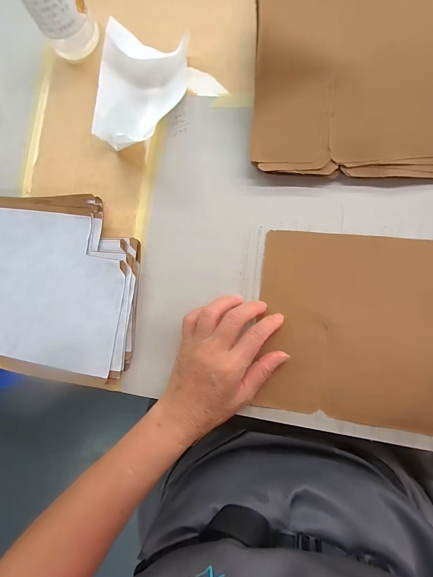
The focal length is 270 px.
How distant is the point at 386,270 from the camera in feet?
0.94

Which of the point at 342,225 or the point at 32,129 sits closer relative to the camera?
the point at 342,225

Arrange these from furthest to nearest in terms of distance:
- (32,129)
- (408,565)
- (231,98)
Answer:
1. (32,129)
2. (231,98)
3. (408,565)

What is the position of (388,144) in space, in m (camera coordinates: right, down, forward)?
(0.176, -0.146, 0.275)

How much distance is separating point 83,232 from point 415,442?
0.42 m

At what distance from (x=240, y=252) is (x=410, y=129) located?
8.09 inches

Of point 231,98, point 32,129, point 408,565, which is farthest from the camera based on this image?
point 32,129

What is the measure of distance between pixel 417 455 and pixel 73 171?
58.0 cm

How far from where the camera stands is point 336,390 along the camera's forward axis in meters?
0.28

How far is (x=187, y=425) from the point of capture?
25.7 cm

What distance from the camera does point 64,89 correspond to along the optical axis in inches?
14.16

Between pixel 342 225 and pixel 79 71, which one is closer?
pixel 342 225

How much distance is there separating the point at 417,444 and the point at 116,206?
421 mm

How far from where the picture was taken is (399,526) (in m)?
0.25

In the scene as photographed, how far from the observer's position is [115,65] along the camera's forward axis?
12.51 inches

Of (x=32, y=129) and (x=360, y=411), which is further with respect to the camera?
(x=32, y=129)

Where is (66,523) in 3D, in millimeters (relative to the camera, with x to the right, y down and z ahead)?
(-137, 215, 247)

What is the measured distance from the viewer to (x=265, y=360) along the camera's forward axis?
27.8 cm

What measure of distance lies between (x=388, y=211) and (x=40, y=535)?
464 mm

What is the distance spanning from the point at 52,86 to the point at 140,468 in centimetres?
47.6

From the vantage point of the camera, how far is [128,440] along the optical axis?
0.879 feet

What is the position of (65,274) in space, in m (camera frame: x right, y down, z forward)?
(-0.182, -0.016, 0.324)

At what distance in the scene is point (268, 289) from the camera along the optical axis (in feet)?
1.00
